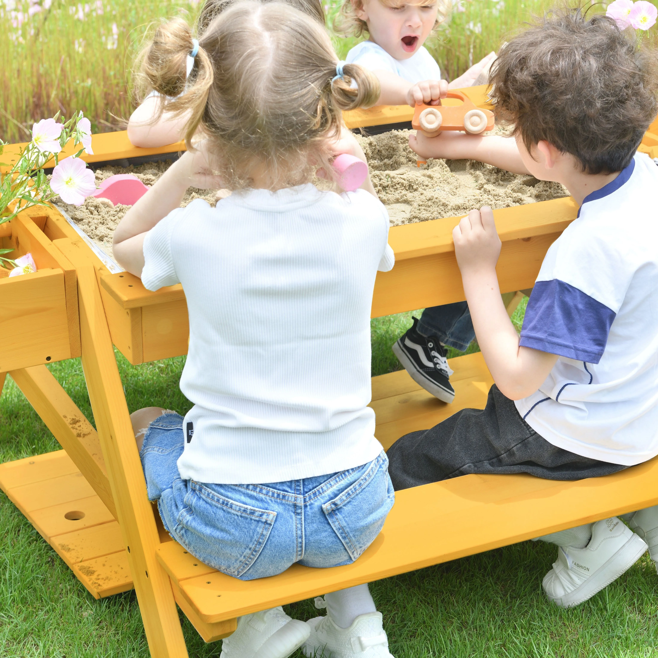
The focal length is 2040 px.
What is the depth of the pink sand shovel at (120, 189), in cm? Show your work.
Opposite edges: (95, 190), (147, 190)
True size ≈ 7.0 cm
Apparent size = 147 - 95 = 52 px
Distance from the camera = focal length · true size / apparent size = 2040 · 7.0 / 52 = 274.6 cm
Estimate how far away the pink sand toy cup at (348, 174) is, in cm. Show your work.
Opposite edges: (348, 154), (348, 191)
True size ≈ 4.7 cm
Apparent size = 191 - 154 = 37 px
Distance from the camera = focal length · true size / apparent size = 2040 · 4.7 / 37 = 259.1 cm
